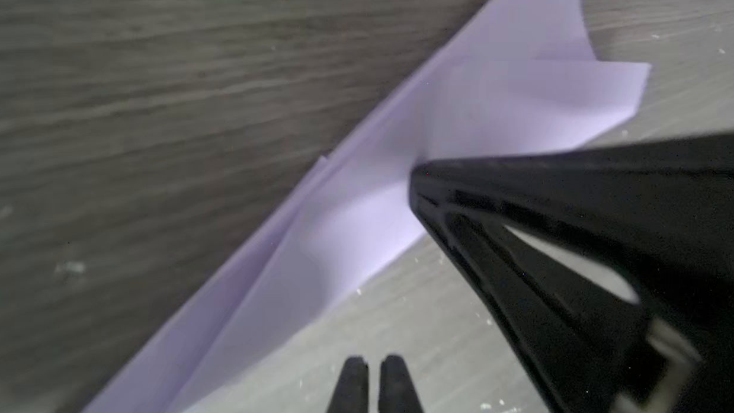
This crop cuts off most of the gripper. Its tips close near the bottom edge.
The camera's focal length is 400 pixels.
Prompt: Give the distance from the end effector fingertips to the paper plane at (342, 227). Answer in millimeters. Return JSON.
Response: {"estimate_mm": 36}

